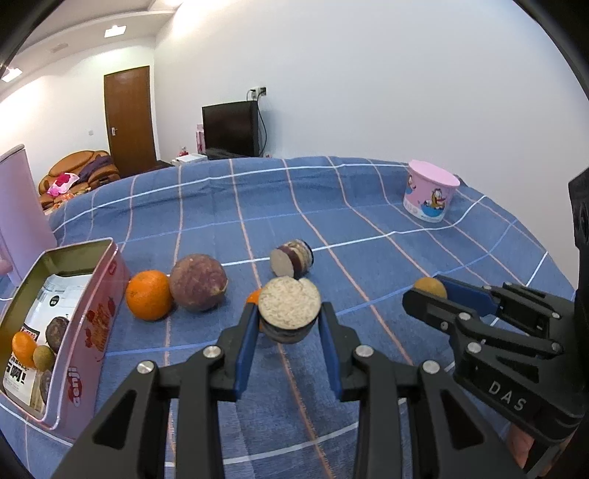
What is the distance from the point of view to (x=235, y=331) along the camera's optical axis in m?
0.09

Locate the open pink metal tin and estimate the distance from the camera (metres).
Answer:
(107, 294), 0.155 metres

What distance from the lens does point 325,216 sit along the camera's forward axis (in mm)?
326

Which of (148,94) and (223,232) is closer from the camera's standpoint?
(223,232)

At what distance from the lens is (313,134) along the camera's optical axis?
123.3 centimetres

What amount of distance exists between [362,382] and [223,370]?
0.05 metres

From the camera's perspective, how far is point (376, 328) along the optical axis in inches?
6.69

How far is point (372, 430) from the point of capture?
42mm

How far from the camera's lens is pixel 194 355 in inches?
2.86

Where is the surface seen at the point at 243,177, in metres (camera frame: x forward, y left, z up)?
(0.338, 0.071, 0.117)

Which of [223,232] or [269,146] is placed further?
[269,146]

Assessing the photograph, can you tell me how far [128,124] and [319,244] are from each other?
4.29 m

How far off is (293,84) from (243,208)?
1.29 m

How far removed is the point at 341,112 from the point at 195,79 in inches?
75.74

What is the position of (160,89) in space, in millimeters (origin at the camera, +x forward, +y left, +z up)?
(2498, 2069, 2632)

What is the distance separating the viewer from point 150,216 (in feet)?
0.97

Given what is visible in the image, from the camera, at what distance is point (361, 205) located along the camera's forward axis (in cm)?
36.4

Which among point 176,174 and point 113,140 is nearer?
point 176,174
